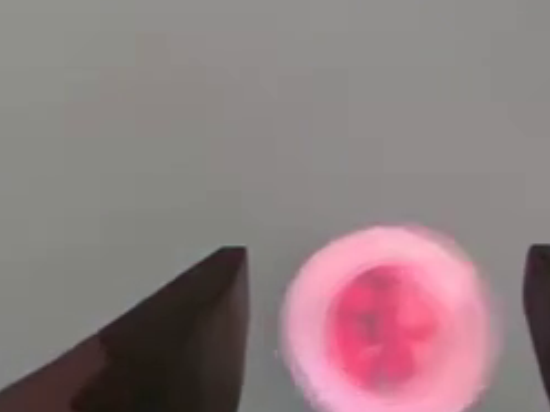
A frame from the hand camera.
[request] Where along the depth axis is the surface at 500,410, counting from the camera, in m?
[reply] About 0.167 metres
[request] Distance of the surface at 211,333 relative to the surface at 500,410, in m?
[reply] About 0.108 metres
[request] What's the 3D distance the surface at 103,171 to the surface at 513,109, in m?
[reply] About 0.102 metres
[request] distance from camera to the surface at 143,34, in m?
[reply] About 0.179 metres
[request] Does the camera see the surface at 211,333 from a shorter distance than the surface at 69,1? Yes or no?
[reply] Yes
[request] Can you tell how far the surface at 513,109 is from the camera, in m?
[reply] About 0.174 metres
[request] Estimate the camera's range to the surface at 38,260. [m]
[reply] About 0.174 metres
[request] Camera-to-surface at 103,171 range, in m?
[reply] About 0.176 metres
